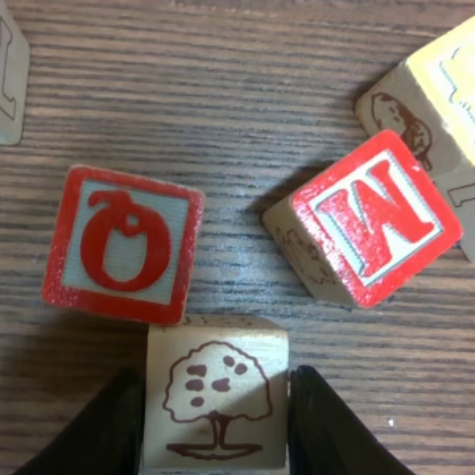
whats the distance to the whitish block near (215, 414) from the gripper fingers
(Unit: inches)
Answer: 0.3 inches.
